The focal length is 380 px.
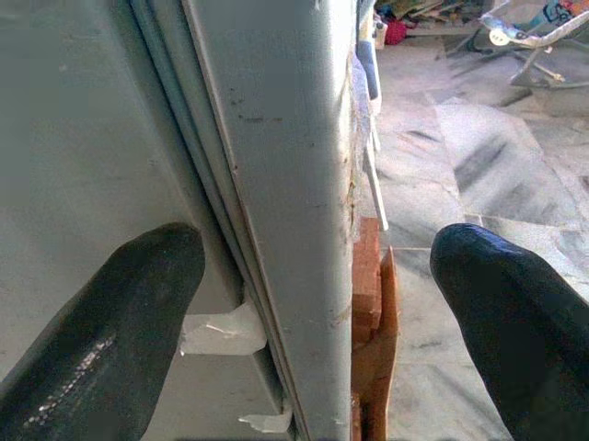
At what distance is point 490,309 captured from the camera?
0.249ft

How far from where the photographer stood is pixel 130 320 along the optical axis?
0.063 m

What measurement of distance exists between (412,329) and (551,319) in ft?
2.761

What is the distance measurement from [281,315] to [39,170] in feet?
0.284

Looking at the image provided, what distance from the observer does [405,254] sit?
3.089 ft

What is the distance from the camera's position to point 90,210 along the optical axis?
0.315 ft

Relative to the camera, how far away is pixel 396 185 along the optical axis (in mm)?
1077

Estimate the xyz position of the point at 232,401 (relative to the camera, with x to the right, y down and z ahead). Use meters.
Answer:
(-0.037, 0.105, 0.216)

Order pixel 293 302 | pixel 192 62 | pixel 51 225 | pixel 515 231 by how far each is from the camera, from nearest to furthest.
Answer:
1. pixel 192 62
2. pixel 51 225
3. pixel 293 302
4. pixel 515 231

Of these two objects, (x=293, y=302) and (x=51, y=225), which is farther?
(x=293, y=302)

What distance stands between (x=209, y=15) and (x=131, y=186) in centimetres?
4.5

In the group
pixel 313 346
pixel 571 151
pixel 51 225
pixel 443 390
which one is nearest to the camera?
pixel 51 225

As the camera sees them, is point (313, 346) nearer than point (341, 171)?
No

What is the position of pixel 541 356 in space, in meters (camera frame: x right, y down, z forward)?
(0.041, 0.023, 0.062)

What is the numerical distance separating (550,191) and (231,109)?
3.920 ft

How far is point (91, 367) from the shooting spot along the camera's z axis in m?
0.056

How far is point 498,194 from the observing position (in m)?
1.030

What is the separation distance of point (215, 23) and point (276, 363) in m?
0.144

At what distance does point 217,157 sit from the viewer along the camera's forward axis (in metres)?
0.087

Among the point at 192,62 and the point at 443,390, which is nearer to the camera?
the point at 192,62

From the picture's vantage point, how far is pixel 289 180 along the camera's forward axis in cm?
8.8

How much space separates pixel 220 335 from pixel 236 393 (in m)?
0.079

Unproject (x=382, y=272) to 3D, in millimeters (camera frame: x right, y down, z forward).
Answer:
(201, 118, 866)
